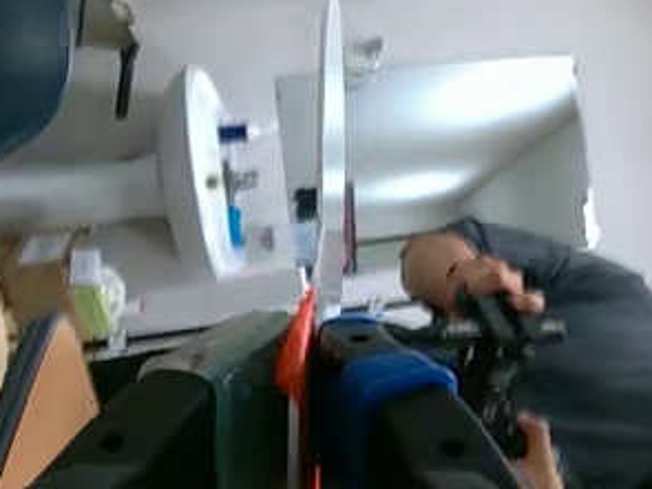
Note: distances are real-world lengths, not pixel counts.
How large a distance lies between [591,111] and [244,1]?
108.8 centimetres

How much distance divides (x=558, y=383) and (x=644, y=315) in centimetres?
15.6

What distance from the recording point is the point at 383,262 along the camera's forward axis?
285.8cm

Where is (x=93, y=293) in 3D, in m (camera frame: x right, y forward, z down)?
(-0.551, 2.106, 0.120)

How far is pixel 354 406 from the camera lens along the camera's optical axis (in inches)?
3.68

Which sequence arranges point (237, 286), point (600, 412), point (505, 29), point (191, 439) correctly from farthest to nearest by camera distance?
1. point (505, 29)
2. point (237, 286)
3. point (600, 412)
4. point (191, 439)

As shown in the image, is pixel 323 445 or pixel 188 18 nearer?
pixel 323 445

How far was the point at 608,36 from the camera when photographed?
2.632 metres

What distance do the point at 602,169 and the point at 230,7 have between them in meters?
1.216

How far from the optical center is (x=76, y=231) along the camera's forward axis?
7.991ft

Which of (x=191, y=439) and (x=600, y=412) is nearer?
(x=191, y=439)

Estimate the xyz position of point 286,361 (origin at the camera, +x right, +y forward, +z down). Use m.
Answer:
(-0.005, 0.111, 0.015)

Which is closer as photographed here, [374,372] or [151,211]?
[374,372]

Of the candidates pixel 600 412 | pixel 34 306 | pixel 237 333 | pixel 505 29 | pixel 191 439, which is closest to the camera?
pixel 191 439

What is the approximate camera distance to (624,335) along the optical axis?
3.317 ft

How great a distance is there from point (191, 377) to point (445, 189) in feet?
9.696

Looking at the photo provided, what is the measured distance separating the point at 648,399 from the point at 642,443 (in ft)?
0.178

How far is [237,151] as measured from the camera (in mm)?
2607

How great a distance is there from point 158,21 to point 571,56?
1.242 m

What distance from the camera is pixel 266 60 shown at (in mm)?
2666

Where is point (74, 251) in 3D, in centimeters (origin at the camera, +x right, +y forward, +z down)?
(-63.1, 223.2, 2.1)

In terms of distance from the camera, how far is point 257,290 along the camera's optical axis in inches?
92.09

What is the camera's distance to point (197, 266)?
2.365 m
